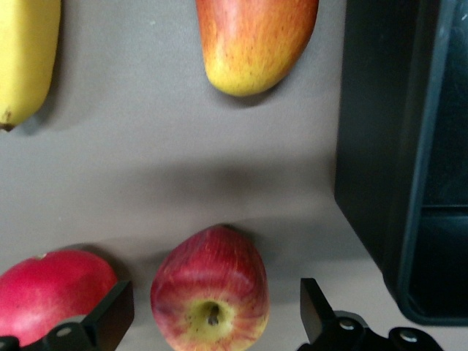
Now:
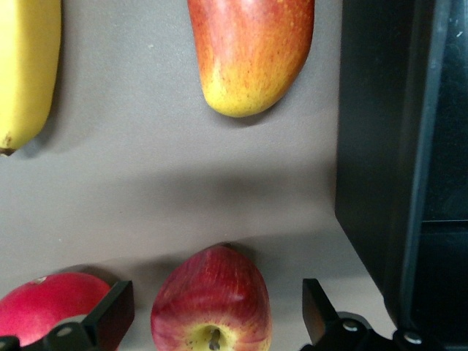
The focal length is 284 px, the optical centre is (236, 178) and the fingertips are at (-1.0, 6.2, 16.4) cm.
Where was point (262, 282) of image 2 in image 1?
[260, 262]
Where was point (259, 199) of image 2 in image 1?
[259, 181]
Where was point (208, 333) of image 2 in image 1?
[206, 309]
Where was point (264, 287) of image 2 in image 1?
[262, 267]
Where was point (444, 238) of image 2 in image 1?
[442, 222]
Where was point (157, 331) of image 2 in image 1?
[157, 306]
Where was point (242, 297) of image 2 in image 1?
[241, 274]
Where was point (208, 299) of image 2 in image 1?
[207, 275]
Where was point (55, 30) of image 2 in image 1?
[55, 2]
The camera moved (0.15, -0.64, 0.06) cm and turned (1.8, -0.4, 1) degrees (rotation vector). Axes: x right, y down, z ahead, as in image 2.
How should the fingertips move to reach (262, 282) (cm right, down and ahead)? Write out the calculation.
Same point in image 1: (260, 262)
Lens distortion: small
Corrected for the turn = (260, 262) rotated by (-1.8, 0.4, -1) degrees = (264, 271)
Shift in y = 271 - 282 = -11 px
Pixels from centre = 271 - 178 = 93 px
Depth = (focal length × move down - pixels from centre × move ahead) / shift = (284 × (-0.64) - 93 × 0.06) / (-11) = (-181.76 - 5.58) / (-11) = -187.34 / (-11) = 17.0 cm
Right of the camera = (x - centre x) × depth / focal length = (262 - 236) × 17.0 / 284 = 1.6 cm
Down from the camera = (y - centre y) × depth / focal length = (282 - 178) × 17.0 / 284 = 6.2 cm
From the fingertips = (right, down, depth) - fingertips = (1.6, 6.2, 17.0) - (-1.0, 6.2, 16.4) = (2.6, 0.0, 0.6) cm
Between the fingers? maybe
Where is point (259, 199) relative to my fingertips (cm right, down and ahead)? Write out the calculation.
Same point in image 1: (259, 181)
Lens distortion: small
Corrected for the turn = (259, 181) rotated by (-1.8, 0.4, -1) degrees = (261, 190)
Shift in y = 190 - 199 = -9 px, too small to triangulate
Estimated depth ≈ 19.2 cm
Right of the camera = (x - centre x) × depth / focal length = (259 - 236) × 19.2 / 284 = 1.6 cm
Down from the camera = (y - centre y) × depth / focal length = (199 - 178) × 19.2 / 284 = 1.4 cm
From the fingertips = (right, down, depth) - fingertips = (1.6, 1.4, 19.2) - (-1.0, 6.2, 16.4) = (2.6, -4.8, 2.8) cm
Between the fingers? no
